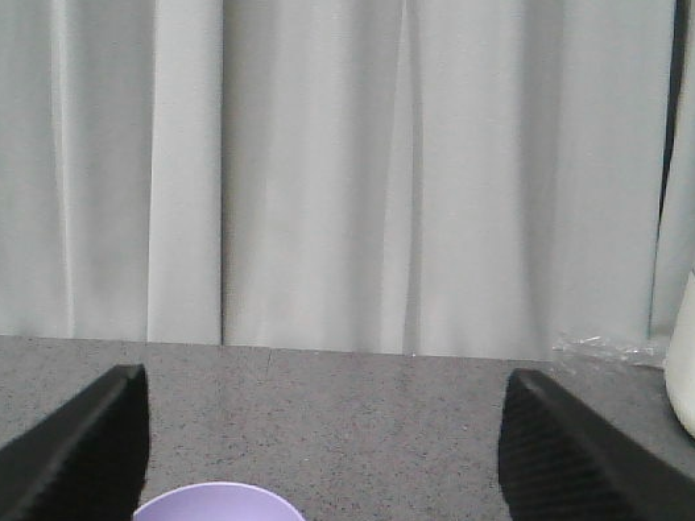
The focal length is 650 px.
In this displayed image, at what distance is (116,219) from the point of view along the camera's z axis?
79.7 cm

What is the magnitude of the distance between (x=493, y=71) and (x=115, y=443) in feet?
2.403

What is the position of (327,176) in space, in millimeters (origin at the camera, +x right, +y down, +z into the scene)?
(-24, -104, 798)

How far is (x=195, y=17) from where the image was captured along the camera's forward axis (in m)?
0.715

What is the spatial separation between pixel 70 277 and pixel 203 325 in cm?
17.3

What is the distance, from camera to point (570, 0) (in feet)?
2.464

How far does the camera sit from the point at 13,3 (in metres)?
0.731

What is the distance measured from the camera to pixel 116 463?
101 millimetres

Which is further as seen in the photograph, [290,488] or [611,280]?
[611,280]

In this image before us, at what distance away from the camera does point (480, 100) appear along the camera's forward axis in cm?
77.1

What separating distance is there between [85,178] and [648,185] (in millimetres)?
672

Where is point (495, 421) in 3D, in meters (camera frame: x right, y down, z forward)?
(0.159, 0.174, 0.715)

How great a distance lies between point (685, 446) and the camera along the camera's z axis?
69.1 cm

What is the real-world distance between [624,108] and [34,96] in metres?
0.690

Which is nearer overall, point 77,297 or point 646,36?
point 646,36

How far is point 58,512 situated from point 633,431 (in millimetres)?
732

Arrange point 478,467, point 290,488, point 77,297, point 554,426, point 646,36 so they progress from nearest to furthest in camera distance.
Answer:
1. point 554,426
2. point 290,488
3. point 478,467
4. point 646,36
5. point 77,297

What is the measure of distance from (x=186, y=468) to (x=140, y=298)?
11.70 inches

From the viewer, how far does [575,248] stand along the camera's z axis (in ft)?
2.759

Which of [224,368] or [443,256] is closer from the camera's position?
[224,368]

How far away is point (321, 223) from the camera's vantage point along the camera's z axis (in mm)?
816

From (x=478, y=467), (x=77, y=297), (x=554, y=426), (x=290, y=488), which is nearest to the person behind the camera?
(x=554, y=426)

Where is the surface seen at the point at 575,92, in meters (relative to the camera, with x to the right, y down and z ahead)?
(0.268, -0.197, 0.779)
